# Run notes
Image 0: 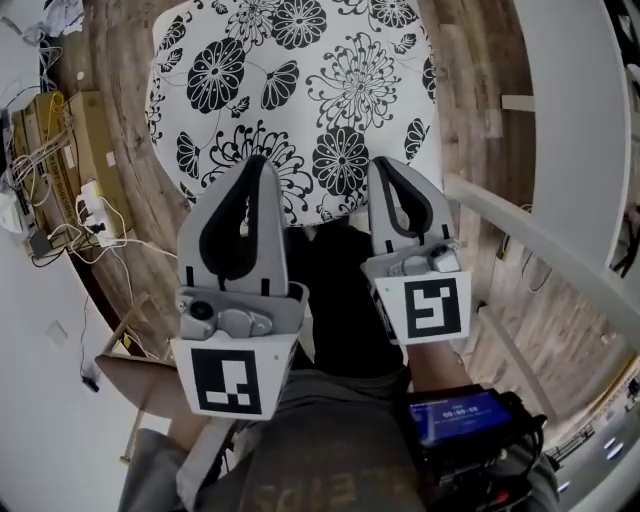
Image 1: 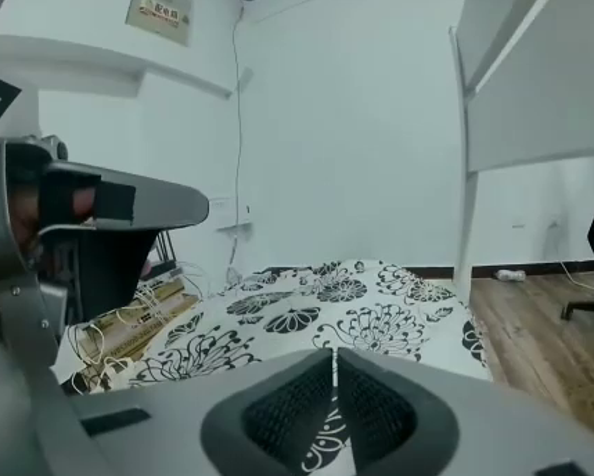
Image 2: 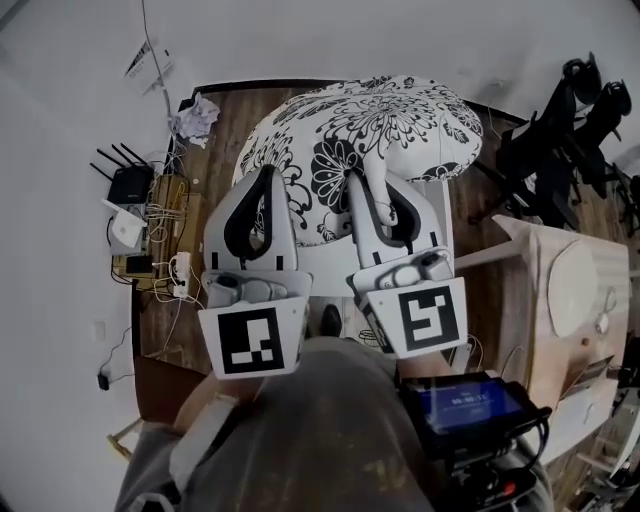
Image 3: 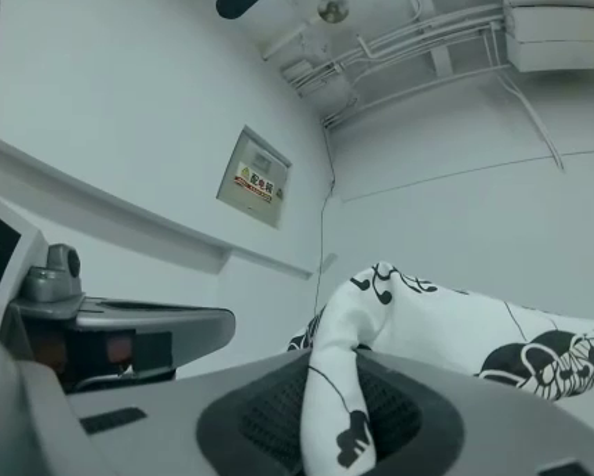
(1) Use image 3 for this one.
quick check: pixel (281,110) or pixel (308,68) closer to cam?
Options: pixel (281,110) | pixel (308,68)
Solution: pixel (308,68)
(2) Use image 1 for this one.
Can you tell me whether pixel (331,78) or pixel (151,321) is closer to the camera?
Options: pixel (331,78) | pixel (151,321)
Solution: pixel (151,321)
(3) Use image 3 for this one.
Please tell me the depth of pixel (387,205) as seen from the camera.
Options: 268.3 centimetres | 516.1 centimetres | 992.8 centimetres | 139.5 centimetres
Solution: 139.5 centimetres
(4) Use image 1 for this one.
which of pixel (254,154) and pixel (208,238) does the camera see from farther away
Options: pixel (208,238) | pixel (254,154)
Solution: pixel (254,154)
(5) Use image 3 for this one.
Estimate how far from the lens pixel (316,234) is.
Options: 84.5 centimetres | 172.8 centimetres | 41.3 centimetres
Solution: 172.8 centimetres
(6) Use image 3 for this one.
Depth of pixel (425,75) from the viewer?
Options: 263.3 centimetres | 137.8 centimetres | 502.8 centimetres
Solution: 137.8 centimetres
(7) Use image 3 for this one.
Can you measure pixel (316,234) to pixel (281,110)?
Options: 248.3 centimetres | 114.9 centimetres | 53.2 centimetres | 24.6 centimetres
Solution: 114.9 centimetres
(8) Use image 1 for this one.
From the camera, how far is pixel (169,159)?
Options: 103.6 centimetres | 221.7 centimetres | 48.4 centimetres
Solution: 103.6 centimetres
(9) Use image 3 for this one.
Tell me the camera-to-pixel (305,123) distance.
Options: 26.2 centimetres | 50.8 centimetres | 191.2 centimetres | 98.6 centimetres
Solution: 191.2 centimetres
